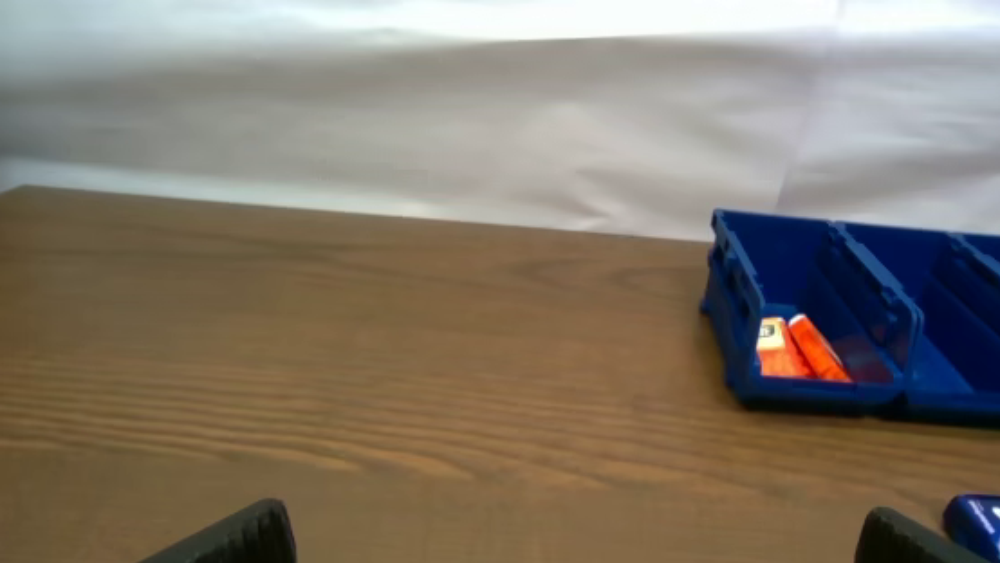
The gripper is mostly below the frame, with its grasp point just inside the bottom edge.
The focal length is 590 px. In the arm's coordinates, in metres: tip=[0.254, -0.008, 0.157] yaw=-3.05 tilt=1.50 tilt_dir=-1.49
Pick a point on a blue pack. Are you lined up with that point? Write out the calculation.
Blue pack: at (995, 526)
Spot straight below the gripper: below the image
Error right in the image ≈ 0.220 m
Error up in the image ≈ 0.146 m
Image right, in the arm's axes = (cos(yaw), sin(yaw)) = (cos(-3.05), sin(-3.05)) = (-0.996, -0.091)
Image up, in the arm's axes = (-sin(yaw), cos(yaw)) = (0.091, -0.996)
Move = error right * image right + error up * image up = 0.220 * (-0.996, -0.091) + 0.146 * (0.091, -0.996) = (-0.206, -0.165) m
New position = tip + move = (0.254, -0.008) + (-0.206, -0.165) = (0.048, -0.173) m
Length of the move = sqrt((-0.206)^2 + (-0.165)^2) = 0.264 m
Lined up (within 0.02 m)? 0.264 >= 0.02, so no
